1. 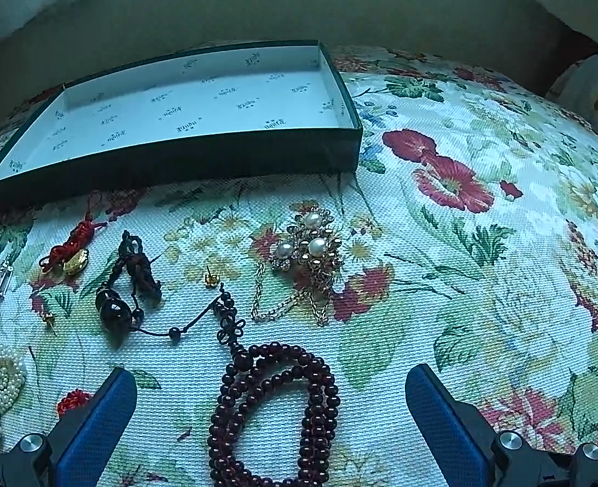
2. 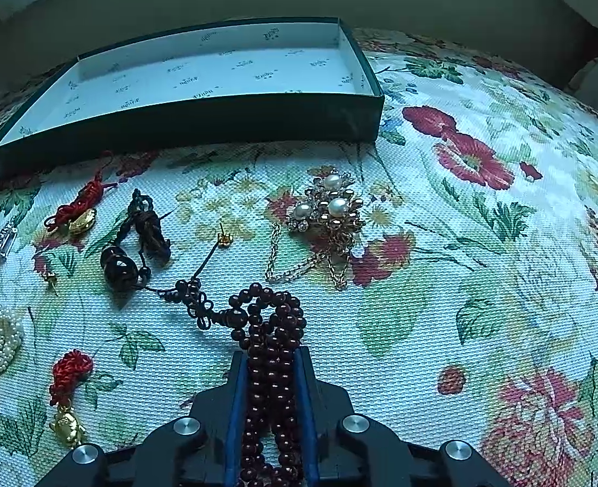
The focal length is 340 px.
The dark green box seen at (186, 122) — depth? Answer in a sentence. Relative to the camera, the dark green box seen at (186, 122) sits at a depth of 19.9 centimetres.
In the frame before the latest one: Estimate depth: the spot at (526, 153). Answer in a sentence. In camera coordinates, the spot at (526, 153) has a depth of 26.5 centimetres.
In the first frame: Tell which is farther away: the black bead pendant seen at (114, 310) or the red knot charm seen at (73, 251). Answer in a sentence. Seen from the camera, of the black bead pendant seen at (114, 310) and the red knot charm seen at (73, 251) the further one is the red knot charm.
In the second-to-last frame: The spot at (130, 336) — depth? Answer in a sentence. From where the picture was taken, the spot at (130, 336) is about 14.9 centimetres away.
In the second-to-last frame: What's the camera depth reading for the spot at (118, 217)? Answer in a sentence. The z-distance from the camera to the spot at (118, 217) is 20.4 centimetres.
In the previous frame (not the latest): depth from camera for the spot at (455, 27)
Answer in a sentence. Seen from the camera, the spot at (455, 27) lies at a depth of 50.1 centimetres.
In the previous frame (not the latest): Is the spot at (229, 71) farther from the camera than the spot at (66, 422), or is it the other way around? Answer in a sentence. Of the spot at (229, 71) and the spot at (66, 422), the one farther from the camera is the spot at (229, 71).
